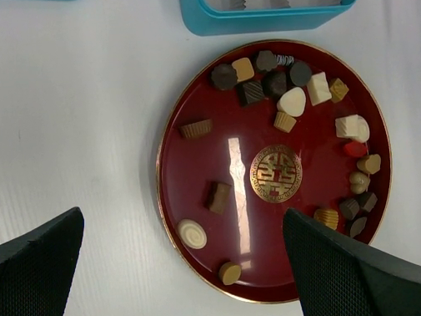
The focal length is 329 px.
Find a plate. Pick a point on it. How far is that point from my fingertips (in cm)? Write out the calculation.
Where the fingertips would meet: at (182, 216), depth ≈ 14.9 cm
Plate: at (197, 175), depth ≈ 36.6 cm
Forward = object depth - fingertip depth = 36.6 - 14.9 = 21.7 cm
Right of the fingertips ≈ 1.1 cm
Down from the fingertips ≈ -2.0 cm
Distance = sqrt(forward^2 + right^2 + down^2) = sqrt(21.7^2 + 1.1^2 + (-2.0)^2) = 21.8 cm
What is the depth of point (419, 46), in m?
0.441
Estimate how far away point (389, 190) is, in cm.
41.0
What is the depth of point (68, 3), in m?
0.324
